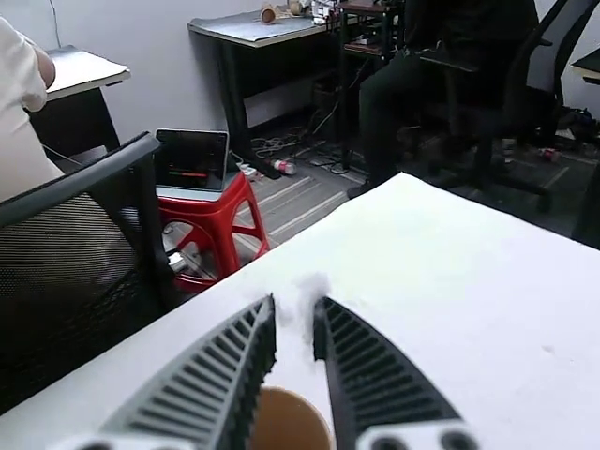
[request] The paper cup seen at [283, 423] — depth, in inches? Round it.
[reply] Around 9 inches
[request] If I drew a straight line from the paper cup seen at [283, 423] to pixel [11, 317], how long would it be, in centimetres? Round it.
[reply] Around 47 centimetres
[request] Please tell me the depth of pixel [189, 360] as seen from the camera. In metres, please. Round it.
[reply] Around 0.10 metres
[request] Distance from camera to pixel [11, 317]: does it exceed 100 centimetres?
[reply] No
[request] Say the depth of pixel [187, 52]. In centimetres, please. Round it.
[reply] Around 210 centimetres
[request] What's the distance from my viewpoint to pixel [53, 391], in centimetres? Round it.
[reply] Around 46 centimetres
